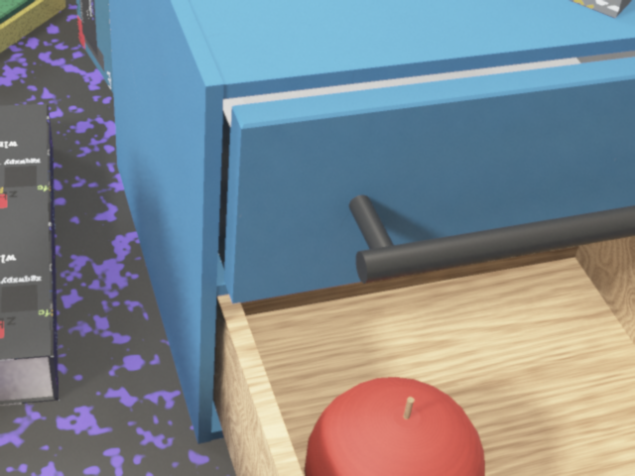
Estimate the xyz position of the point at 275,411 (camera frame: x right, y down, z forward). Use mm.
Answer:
(-15, 63, 391)

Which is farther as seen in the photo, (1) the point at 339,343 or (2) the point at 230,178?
(1) the point at 339,343

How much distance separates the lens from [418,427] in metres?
0.393

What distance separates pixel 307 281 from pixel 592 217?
10.5 centimetres

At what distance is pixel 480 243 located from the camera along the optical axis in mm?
361

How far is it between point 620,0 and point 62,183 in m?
0.320

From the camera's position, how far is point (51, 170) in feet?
1.824

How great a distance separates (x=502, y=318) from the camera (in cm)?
52.5

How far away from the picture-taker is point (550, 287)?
543 millimetres

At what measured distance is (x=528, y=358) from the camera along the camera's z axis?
50.7 cm

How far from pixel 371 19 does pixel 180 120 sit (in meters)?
0.078

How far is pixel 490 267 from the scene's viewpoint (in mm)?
544

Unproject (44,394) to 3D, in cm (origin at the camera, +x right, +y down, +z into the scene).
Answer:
(-12.1, 6.9, 47.5)

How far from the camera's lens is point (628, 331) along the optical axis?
1.716ft

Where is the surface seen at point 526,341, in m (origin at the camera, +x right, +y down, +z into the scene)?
(0.100, 0.050, 0.515)

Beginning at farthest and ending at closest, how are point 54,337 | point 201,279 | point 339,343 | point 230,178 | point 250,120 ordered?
1. point 339,343
2. point 54,337
3. point 201,279
4. point 230,178
5. point 250,120

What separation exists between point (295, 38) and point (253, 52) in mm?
17

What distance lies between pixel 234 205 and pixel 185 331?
10.6 centimetres

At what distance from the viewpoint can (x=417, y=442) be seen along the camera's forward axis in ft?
1.276

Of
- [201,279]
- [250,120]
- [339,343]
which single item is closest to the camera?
[250,120]

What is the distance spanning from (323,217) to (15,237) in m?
0.192

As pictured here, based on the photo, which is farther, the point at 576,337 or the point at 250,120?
the point at 576,337
